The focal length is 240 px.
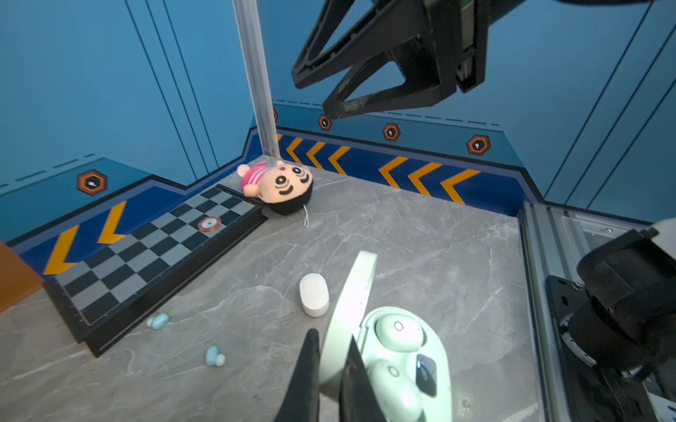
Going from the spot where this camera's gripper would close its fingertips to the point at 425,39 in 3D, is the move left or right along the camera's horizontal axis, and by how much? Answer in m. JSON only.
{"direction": "right", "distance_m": 0.050}

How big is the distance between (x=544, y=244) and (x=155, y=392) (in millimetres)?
638

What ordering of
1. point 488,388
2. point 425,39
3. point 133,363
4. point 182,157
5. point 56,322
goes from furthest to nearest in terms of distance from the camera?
point 182,157 → point 56,322 → point 133,363 → point 488,388 → point 425,39

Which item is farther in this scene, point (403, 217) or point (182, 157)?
point (182, 157)

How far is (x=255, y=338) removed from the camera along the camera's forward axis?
32.2 cm

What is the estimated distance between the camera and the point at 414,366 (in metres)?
0.096

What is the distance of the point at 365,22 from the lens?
0.116m

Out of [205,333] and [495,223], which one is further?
[495,223]

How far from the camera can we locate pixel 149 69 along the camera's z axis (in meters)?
0.486

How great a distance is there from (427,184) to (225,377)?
571 mm

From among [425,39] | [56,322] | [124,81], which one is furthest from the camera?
[124,81]

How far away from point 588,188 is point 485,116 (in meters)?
0.239

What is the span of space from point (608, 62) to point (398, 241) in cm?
43.0

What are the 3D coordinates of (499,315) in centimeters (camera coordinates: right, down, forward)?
(24.1, 14.5, 33.6)

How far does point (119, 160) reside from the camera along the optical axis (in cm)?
47.9

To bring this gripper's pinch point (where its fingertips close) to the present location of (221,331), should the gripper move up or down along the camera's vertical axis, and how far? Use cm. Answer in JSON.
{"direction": "down", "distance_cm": 11.3}

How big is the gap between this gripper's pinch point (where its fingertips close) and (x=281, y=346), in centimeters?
25.8

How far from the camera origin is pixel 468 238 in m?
0.452

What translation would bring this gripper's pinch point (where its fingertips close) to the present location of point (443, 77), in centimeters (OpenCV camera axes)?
(6.7, -12.2, 4.5)

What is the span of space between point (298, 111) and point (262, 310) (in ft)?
1.807

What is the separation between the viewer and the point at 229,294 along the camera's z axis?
377mm

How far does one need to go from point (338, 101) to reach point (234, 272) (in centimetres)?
33.9

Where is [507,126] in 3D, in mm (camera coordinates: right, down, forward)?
(364, -154, 483)

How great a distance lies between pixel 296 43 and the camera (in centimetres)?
61.4

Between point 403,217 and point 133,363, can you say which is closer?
point 133,363

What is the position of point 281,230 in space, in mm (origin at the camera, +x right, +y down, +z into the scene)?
(-100, 46, 491)

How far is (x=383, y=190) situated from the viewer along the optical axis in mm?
590
